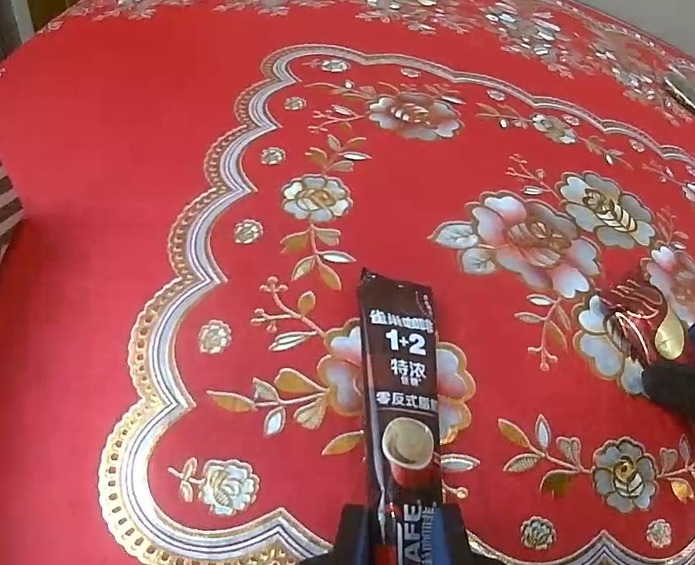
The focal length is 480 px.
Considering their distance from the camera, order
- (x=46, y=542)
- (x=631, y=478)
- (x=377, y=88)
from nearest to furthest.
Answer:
1. (x=46, y=542)
2. (x=631, y=478)
3. (x=377, y=88)

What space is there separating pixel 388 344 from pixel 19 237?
15.8 cm

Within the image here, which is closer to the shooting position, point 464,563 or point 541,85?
point 464,563

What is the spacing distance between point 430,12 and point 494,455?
33.4 centimetres

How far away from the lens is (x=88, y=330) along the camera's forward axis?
144 millimetres

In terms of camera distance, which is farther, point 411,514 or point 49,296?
point 49,296

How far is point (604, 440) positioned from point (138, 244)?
0.182m

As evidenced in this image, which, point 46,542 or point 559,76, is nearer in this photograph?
point 46,542

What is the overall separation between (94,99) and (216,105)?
0.249 feet

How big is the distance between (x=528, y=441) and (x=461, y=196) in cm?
10.7

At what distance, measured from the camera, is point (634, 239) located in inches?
8.04

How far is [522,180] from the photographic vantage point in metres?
0.213

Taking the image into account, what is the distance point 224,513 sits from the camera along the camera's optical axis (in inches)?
4.56

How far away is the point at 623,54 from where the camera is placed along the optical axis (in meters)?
0.372

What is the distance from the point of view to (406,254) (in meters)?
0.175

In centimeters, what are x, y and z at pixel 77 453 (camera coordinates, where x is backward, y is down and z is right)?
(-12.0, 4.6, -8.3)

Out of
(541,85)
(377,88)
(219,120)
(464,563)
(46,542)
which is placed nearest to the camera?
(464,563)

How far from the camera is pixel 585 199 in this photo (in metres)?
0.215

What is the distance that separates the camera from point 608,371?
0.515 feet

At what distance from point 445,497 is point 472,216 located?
11.4cm

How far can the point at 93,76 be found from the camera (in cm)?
24.0

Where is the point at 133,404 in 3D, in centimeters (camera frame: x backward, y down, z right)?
(-13.1, 3.4, -6.6)

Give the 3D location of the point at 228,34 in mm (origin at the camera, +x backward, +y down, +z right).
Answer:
(-273, -164, -78)
